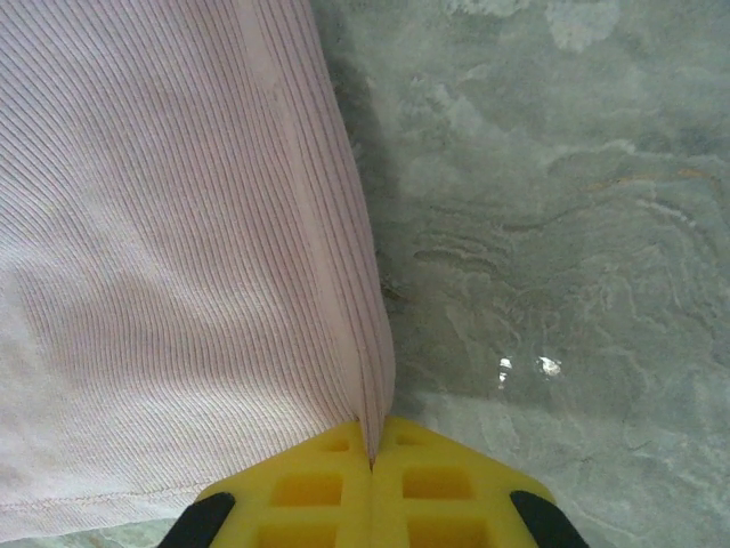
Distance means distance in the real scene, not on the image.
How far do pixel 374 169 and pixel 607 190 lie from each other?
45 mm

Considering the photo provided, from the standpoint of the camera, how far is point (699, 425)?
0.096m

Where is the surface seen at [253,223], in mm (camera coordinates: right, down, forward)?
(-24, -11, 95)

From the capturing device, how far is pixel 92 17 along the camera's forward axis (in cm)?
8.9

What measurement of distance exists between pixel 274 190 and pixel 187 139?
0.021m

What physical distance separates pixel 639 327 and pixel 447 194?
4.9 centimetres

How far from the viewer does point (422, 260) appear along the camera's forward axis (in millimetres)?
96

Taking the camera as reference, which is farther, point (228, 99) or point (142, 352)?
point (142, 352)

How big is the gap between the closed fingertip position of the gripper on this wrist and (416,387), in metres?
0.020

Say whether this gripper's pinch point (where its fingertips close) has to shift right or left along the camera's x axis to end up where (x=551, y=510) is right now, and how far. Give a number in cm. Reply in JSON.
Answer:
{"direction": "right", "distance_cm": 2.3}

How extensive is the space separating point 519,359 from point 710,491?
0.054 meters

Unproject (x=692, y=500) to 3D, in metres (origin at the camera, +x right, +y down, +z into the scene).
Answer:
(0.076, 0.053, 0.103)

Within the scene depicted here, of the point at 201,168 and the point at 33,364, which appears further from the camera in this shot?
the point at 33,364

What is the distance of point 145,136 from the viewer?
95 mm

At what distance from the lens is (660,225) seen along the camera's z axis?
85 millimetres

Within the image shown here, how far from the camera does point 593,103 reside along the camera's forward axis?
0.262 feet

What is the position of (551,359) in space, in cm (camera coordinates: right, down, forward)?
(4.1, 1.9, 9.8)

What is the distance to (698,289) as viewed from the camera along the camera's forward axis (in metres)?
0.087

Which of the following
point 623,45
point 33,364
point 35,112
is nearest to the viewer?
point 623,45

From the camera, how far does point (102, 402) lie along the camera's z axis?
11.9 cm

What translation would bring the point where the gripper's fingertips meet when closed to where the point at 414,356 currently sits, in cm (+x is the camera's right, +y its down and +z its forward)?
(1.0, -1.6, 1.1)

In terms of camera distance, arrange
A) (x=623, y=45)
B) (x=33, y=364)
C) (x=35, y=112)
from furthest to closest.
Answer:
(x=33, y=364)
(x=35, y=112)
(x=623, y=45)

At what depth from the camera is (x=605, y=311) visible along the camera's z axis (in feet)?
0.302

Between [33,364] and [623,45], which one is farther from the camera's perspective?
[33,364]

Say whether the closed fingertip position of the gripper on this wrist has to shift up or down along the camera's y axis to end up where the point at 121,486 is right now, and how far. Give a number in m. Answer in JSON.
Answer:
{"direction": "down", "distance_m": 0.028}

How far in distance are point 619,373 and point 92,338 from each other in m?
0.128

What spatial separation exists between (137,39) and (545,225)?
90mm
